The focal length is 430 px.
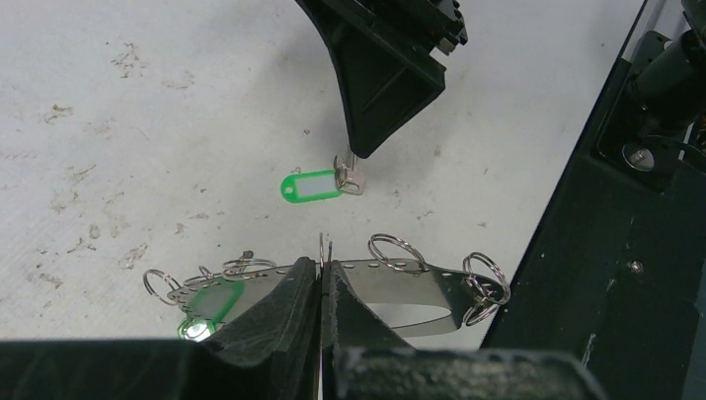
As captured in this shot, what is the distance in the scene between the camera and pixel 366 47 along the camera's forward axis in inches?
9.52

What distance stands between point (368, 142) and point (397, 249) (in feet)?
0.271

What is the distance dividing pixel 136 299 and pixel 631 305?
1.159 ft

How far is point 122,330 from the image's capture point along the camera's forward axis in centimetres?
25.5

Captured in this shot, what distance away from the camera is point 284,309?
0.309ft

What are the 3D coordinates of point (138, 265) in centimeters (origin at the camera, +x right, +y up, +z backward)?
(-14.2, -4.3, -27.4)

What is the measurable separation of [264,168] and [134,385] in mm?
301

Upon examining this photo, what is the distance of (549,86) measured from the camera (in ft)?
1.368

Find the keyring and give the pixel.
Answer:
[399,253]

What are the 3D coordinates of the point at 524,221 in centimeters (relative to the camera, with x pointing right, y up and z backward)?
(13.6, -1.8, -34.3)

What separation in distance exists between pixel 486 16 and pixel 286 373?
18.15 inches

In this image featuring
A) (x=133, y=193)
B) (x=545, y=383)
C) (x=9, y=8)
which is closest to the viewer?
(x=545, y=383)

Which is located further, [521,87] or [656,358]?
[521,87]

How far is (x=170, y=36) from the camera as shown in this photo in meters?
0.366

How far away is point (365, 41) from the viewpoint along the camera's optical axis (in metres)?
0.239

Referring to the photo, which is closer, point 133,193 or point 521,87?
point 133,193

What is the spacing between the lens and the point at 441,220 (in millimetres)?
330

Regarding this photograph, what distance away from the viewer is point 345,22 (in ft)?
0.755
